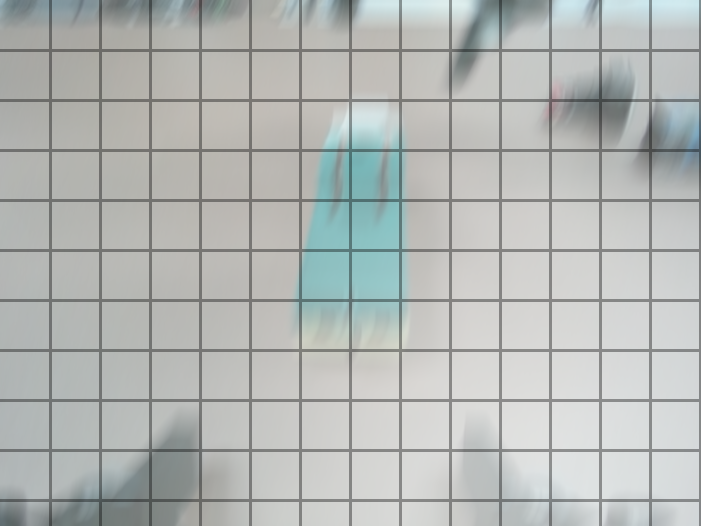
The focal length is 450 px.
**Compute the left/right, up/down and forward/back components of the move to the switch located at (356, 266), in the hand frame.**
1.0 centimeters right, then 6.7 centimeters up, then 2.1 centimeters forward

